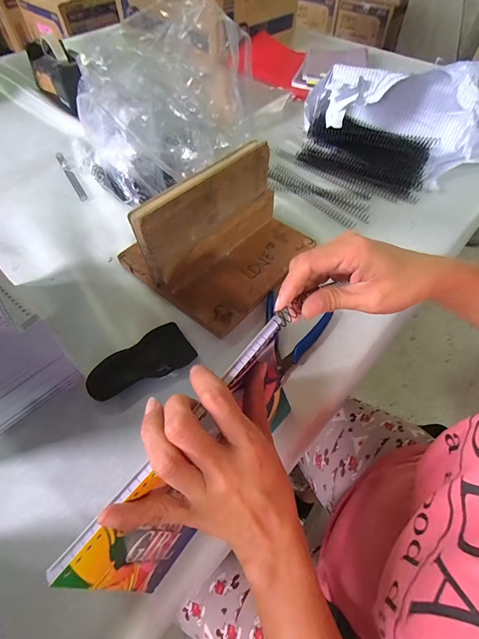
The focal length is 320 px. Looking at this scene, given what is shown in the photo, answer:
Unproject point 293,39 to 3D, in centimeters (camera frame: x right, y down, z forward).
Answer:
(15.3, -78.8, 91.4)

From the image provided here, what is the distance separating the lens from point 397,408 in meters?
1.159

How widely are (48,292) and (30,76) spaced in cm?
68.4

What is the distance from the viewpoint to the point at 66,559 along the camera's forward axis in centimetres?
16.5

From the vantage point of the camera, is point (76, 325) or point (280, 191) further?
point (280, 191)

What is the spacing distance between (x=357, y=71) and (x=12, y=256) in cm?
63.2

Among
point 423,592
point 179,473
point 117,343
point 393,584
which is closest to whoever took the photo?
point 179,473

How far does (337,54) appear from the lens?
33.85 inches

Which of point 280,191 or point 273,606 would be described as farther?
point 280,191

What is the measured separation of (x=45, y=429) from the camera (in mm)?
341

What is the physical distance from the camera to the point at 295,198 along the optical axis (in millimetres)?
555

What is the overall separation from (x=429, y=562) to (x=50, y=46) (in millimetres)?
967

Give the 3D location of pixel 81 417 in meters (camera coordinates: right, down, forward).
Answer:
(-0.170, 0.105, 0.348)

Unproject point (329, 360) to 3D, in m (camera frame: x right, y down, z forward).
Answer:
(0.106, 0.048, 0.382)

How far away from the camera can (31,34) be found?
1.474 meters

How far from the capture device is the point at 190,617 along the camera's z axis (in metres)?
0.414

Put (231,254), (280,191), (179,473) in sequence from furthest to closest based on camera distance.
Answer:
(280,191), (231,254), (179,473)

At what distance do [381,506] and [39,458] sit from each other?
14.43 inches

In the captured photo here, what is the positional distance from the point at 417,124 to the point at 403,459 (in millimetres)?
595

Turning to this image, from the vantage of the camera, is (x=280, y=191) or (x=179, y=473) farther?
(x=280, y=191)

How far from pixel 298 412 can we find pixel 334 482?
0.189 metres

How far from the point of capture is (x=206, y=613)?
404 millimetres

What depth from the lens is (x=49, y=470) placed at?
31.9cm
